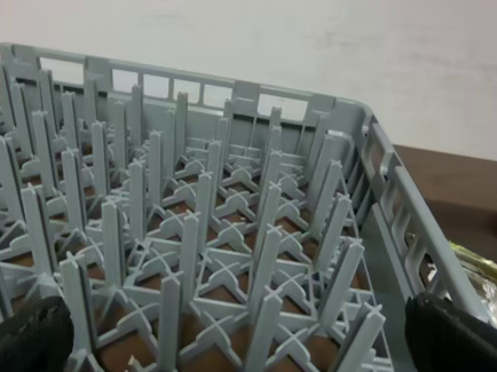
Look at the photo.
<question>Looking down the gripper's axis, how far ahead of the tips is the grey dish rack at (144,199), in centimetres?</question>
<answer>20.2</answer>
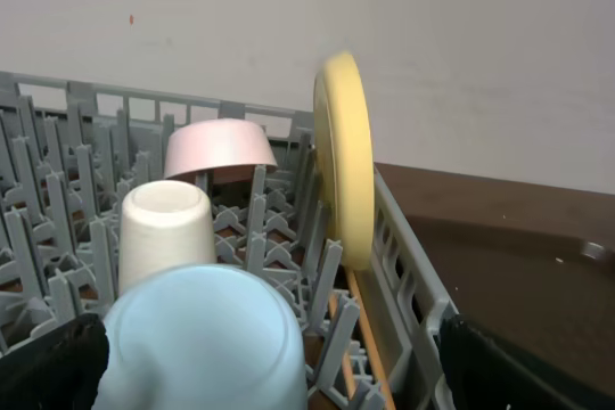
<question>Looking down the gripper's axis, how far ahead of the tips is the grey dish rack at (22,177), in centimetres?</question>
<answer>24.1</answer>
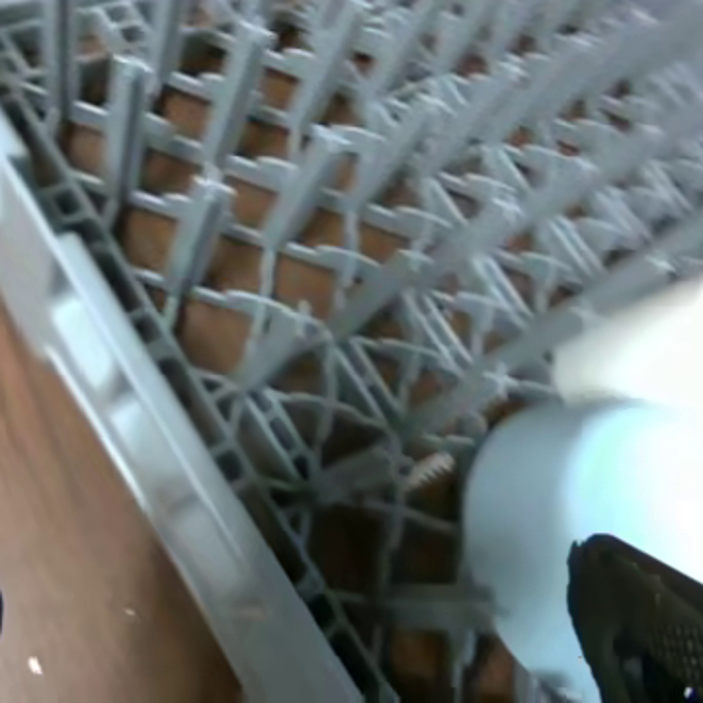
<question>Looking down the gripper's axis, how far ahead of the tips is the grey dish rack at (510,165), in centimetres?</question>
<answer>29.5</answer>
